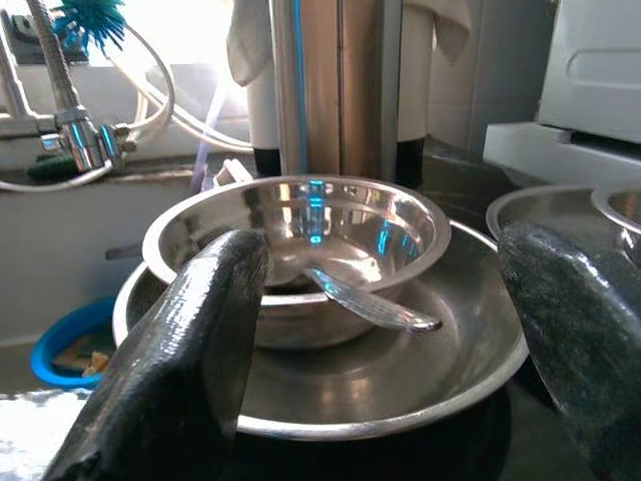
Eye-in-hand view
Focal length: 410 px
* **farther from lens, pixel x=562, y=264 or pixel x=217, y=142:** pixel x=217, y=142
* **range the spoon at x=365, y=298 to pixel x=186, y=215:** 114 millimeters
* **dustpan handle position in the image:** dustpan handle not found
